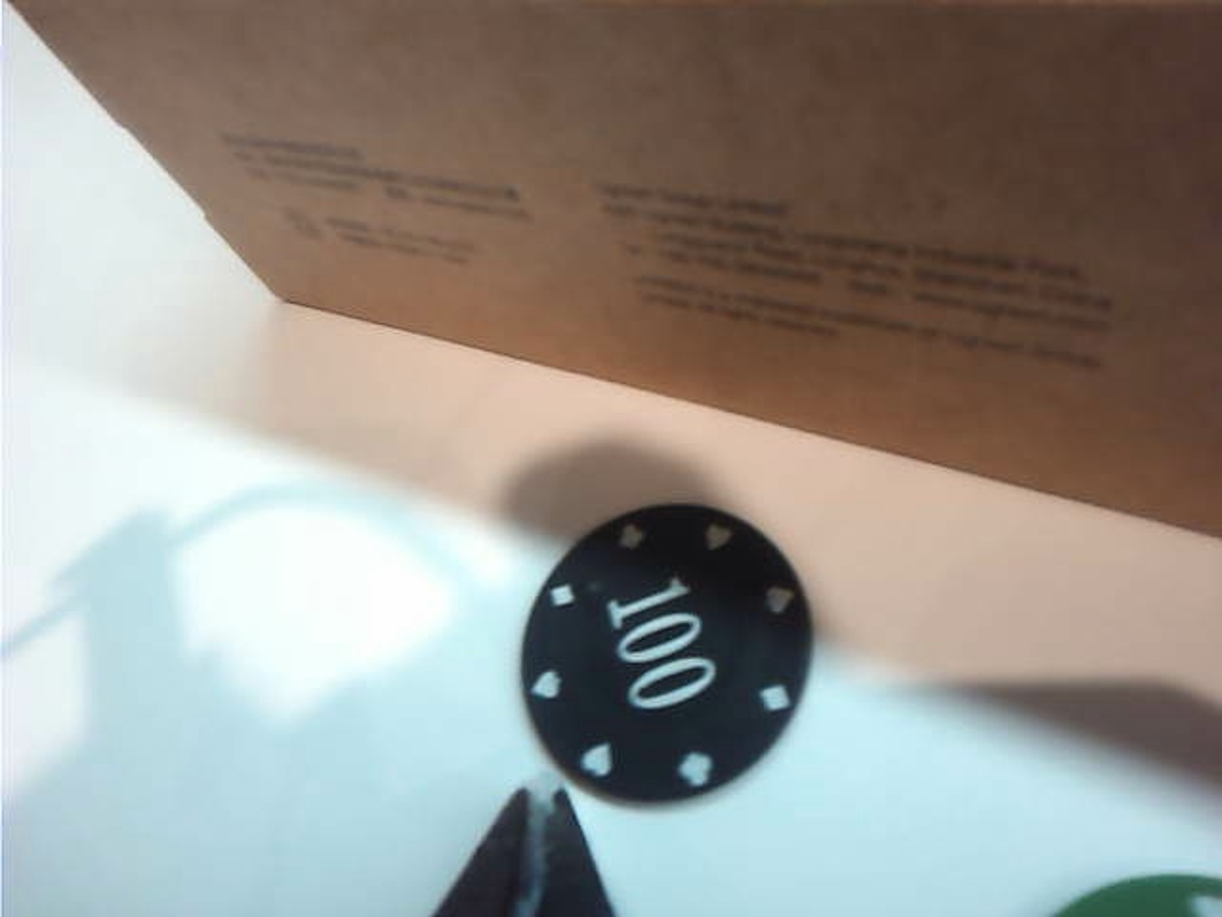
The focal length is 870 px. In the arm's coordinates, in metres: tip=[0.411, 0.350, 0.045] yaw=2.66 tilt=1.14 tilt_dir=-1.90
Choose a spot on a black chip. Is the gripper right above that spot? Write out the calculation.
Black chip: pixel (669, 640)
Where the gripper would land: (575, 812)
Gap right in the picture ≈ 0.012 m
Gap up in the picture ≈ 0.020 m
Picture right, in the arm's axes = (cos(yaw), sin(yaw)) = (cos(2.66), sin(2.66)) = (-0.886, 0.463)
Picture up, in the arm's axes = (-sin(yaw), cos(yaw)) = (-0.463, -0.886)
Move = gap right × picture right + gap up × picture up = 0.012 × (-0.886, 0.463) + 0.020 × (-0.463, -0.886) = (-0.020, -0.012) m
New position = tip + move = (0.411, 0.350) + (-0.020, -0.012) = (0.391, 0.338) m
Distance to move = √((-0.020)² + (-0.012)²) = 0.023 m
Lined up (within 0.02 m)? 0.023 ≥ 0.02, so no
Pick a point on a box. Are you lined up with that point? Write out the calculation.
Box: pixel (919, 230)
Where the gripper would land: (575, 812)
Gap right in the picture ≈ 0.048 m
Gap up in the picture ≈ 0.043 m
Picture right, in the arm's axes = (cos(yaw), sin(yaw)) = (cos(2.66), sin(2.66)) = (-0.886, 0.463)
Picture up, in the arm's axes = (-sin(yaw), cos(yaw)) = (-0.463, -0.886)
Move = gap right × picture right + gap up × picture up = 0.048 × (-0.886, 0.463) + 0.043 × (-0.463, -0.886) = (-0.062, -0.016) m
New position = tip + move = (0.411, 0.350) + (-0.062, -0.016) = (0.349, 0.334) m
Distance to move = √((-0.062)² + (-0.016)²) = 0.064 m
Lined up (within 0.02 m)? 0.064 ≥ 0.02, so no
